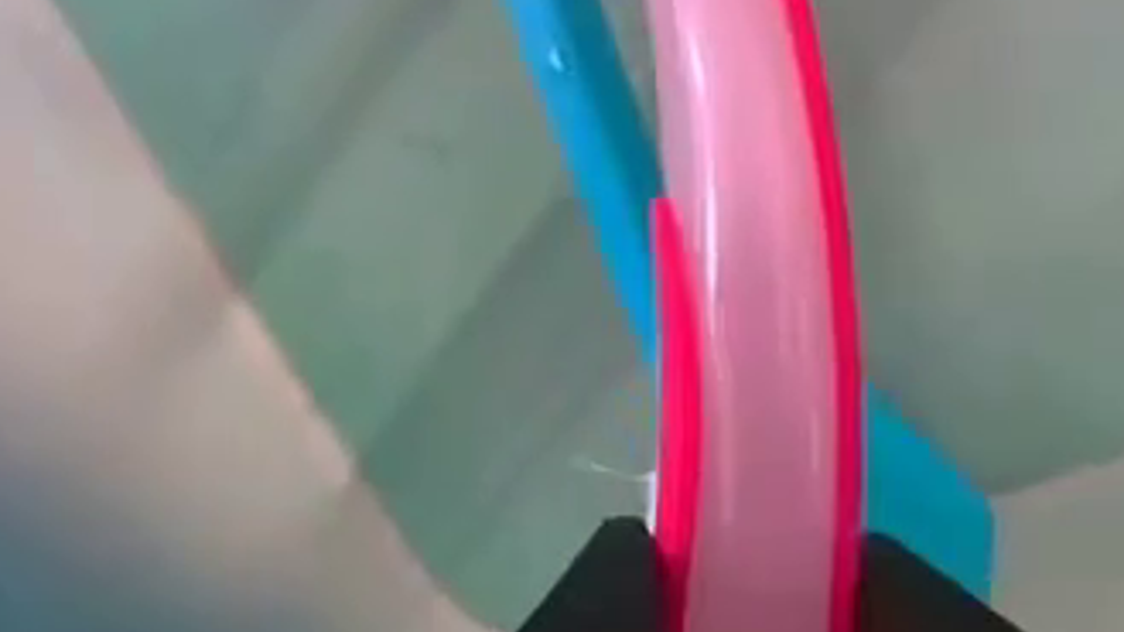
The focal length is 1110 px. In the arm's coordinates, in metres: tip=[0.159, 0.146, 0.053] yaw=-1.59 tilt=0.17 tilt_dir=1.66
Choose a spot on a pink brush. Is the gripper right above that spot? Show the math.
Pink brush: at (739, 275)
Where the gripper would land: (767, 578)
Gap right in the image ≈ -0.003 m
Gap up in the image ≈ 0.031 m
Image right, in the arm's axes = (cos(yaw), sin(yaw)) = (cos(-1.59), sin(-1.59)) = (-0.019, -1.000)
Image up, in the arm's axes = (-sin(yaw), cos(yaw)) = (1.000, -0.019)
Move = gap right × image right + gap up × image up = -0.003 × (-0.019, -1.000) + 0.031 × (1.000, -0.019) = (0.031, 0.002) m
Target = tip + move = (0.159, 0.146) + (0.031, 0.002) = (0.190, 0.148) m
Distance to move = √(0.031² + 0.002²) = 0.031 m
Lined up (within 0.02 m)? 0.031 ≥ 0.02, so no
